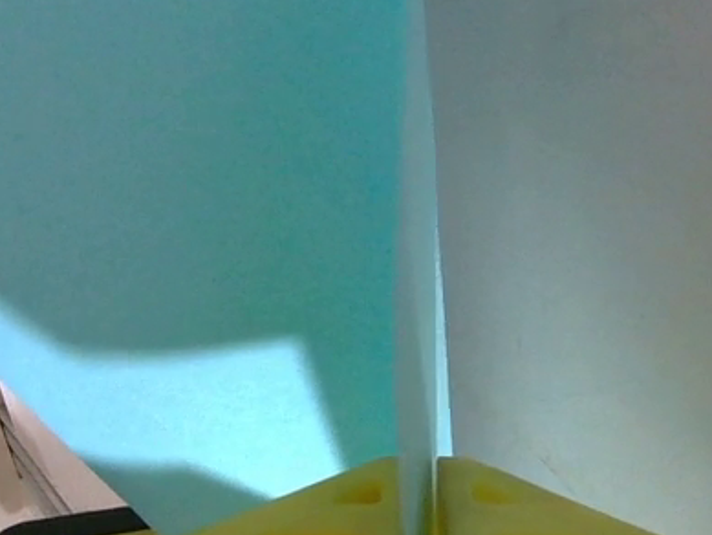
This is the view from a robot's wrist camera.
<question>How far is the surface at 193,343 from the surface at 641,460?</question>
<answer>7.5 centimetres</answer>
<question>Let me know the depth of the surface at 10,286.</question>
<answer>13.2 centimetres</answer>
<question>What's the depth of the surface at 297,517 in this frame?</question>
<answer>7.5 centimetres</answer>
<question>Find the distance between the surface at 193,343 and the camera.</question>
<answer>12.7 centimetres</answer>
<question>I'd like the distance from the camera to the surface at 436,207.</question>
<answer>11.9 centimetres</answer>
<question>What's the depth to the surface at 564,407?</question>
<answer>11.2 centimetres</answer>
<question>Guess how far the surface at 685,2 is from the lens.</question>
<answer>7.5 centimetres</answer>
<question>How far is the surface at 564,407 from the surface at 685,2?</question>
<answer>6.3 centimetres</answer>
